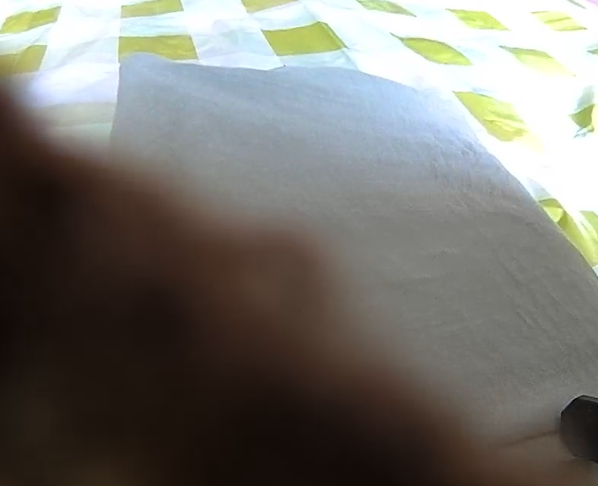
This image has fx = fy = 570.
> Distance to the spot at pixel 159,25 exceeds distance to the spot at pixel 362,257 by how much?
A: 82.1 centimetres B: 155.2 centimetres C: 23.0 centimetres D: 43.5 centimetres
C
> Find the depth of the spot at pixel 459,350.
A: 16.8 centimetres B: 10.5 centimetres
A
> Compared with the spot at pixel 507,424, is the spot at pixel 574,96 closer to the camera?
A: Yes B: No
B
